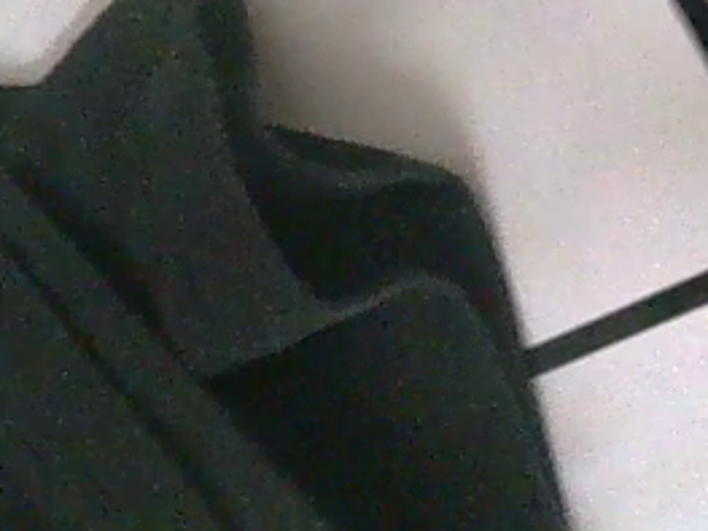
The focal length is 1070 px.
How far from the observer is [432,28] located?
137 mm

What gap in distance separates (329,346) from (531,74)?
45 millimetres

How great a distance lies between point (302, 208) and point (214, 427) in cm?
3.4

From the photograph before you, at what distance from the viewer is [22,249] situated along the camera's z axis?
15.8 cm

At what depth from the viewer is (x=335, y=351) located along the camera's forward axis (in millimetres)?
145

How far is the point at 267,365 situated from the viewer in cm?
14.8

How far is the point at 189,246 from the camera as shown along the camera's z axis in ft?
0.476

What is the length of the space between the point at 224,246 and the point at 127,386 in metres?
0.028

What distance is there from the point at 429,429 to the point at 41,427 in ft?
0.203

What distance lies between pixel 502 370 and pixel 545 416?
11 mm

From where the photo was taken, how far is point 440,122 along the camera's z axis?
0.459 ft

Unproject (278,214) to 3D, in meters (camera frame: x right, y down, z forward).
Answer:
(-0.010, -0.007, 0.139)

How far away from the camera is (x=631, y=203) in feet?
0.437

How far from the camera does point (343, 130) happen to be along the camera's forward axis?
14.6 centimetres

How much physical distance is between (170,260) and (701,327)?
0.232 feet

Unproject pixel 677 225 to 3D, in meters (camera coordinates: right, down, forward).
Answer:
(0.040, -0.005, 0.132)

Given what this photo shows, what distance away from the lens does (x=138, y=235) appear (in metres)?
0.150

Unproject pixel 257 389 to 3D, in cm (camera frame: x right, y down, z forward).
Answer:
(-1.4, 1.7, 15.0)
